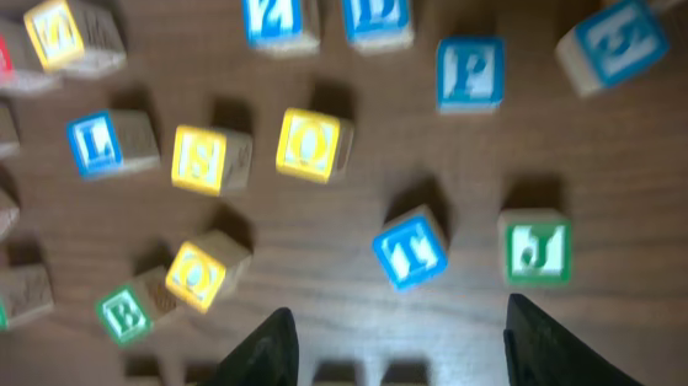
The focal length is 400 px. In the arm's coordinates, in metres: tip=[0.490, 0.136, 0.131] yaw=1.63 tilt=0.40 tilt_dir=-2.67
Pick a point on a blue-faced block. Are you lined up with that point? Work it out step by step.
Blue-faced block: pixel (409, 246)
Going straight down, the gripper lands at: (425, 246)
Offset right in the picture ≈ -0.008 m
Offset up in the picture ≈ -0.001 m
Picture right, in the arm's axes = (cos(yaw), sin(yaw)) = (cos(1.63), sin(1.63)) = (-0.059, 0.998)
Picture up, in the arm's axes = (-sin(yaw), cos(yaw)) = (-0.998, -0.059)
Move = offset right × picture right + offset up × picture up = -0.008 × (-0.059, 0.998) + (-0.001) × (-0.998, -0.059) = (0.001, -0.008) m
Target = tip + move = (0.490, 0.136) + (0.001, -0.008) = (0.491, 0.128) m
Distance to move = √(0.001² + (-0.008)²) = 0.008 m
Lined up (within 0.02 m)? 0.008 < 0.02, so yes
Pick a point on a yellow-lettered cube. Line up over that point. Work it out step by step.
Yellow-lettered cube: pixel (212, 159)
Going straight down, the gripper lands at: (425, 246)
Offset right in the picture ≈ -0.114 m
Offset up in the picture ≈ 0.043 m
Picture right, in the arm's axes = (cos(yaw), sin(yaw)) = (cos(1.63), sin(1.63)) = (-0.059, 0.998)
Picture up, in the arm's axes = (-sin(yaw), cos(yaw)) = (-0.998, -0.059)
Move = offset right × picture right + offset up × picture up = -0.114 × (-0.059, 0.998) + 0.043 × (-0.998, -0.059) = (-0.036, -0.116) m
Target = tip + move = (0.490, 0.136) + (-0.036, -0.116) = (0.454, 0.020) m
Distance to move = √((-0.036)² + (-0.116)²) = 0.121 m
Lined up before the move (within 0.02 m)? 0.121 ≥ 0.02, so no
